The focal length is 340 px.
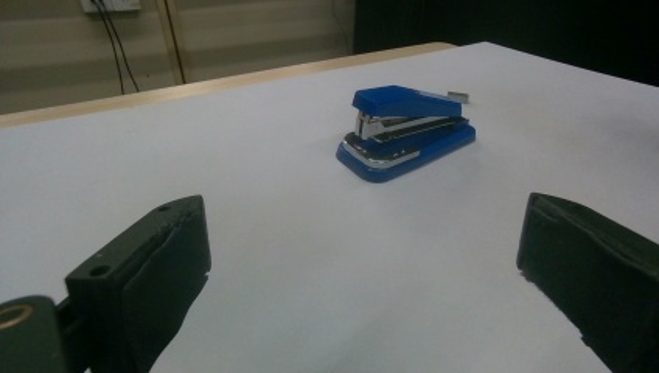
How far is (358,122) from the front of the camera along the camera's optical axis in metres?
0.26

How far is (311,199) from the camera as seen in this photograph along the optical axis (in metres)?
0.24

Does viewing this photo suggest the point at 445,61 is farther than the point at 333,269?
Yes

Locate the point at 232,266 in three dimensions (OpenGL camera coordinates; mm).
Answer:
(-55, -46, -191)

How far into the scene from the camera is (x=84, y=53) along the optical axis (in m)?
1.13

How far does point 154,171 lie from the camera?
0.861 feet

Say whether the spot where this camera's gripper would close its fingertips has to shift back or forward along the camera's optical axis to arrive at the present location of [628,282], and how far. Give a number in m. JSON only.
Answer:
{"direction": "back", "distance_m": 0.052}

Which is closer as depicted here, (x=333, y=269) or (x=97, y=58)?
(x=333, y=269)

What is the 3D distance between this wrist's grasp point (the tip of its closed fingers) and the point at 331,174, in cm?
15.6

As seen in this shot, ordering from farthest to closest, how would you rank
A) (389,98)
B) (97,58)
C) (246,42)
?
(246,42) → (97,58) → (389,98)

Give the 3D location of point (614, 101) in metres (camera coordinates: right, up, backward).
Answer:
(0.354, 0.104, -0.412)

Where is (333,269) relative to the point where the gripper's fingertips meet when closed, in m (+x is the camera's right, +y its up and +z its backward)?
(-0.008, -0.041, -0.080)

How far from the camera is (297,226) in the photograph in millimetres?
220

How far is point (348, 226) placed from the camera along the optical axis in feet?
0.73

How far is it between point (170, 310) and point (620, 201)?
12.34 inches

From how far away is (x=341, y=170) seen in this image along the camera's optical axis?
27.3 cm

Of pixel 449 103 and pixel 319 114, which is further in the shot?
pixel 319 114

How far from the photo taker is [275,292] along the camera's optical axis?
0.586 ft

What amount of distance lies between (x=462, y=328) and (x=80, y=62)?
1421 millimetres

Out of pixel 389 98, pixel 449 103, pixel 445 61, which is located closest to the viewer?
pixel 389 98

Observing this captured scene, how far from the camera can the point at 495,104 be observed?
38.9cm

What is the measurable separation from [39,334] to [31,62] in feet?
4.66

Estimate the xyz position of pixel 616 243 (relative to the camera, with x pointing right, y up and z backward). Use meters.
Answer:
(0.056, -0.011, -0.065)

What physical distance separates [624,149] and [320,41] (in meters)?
1.57

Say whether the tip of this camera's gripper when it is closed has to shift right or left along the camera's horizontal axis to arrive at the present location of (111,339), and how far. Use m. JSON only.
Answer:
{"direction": "left", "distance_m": 0.049}

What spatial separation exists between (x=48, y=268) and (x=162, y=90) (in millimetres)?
317

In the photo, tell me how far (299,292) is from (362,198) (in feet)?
0.30
